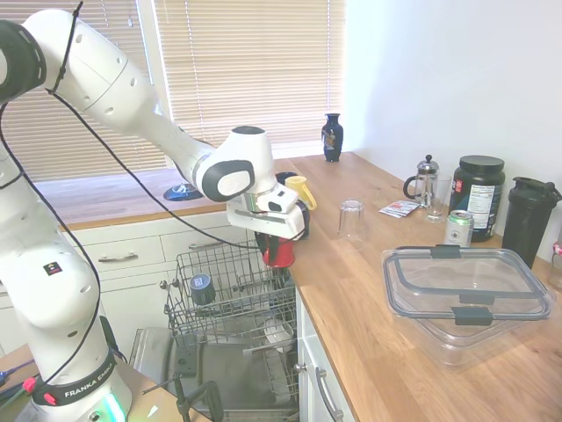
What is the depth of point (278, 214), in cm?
75.3
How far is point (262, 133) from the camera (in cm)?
69.5
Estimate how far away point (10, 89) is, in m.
0.395
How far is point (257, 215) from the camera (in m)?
0.804
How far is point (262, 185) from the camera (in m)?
0.735
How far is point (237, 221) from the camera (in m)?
0.844
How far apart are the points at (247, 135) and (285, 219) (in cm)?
20.1
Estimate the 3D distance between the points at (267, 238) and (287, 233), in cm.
7.3
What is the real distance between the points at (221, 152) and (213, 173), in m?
0.049
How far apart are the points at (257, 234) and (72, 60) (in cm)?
51.4
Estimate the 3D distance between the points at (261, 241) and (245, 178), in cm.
22.1
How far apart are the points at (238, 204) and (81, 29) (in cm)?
45.0
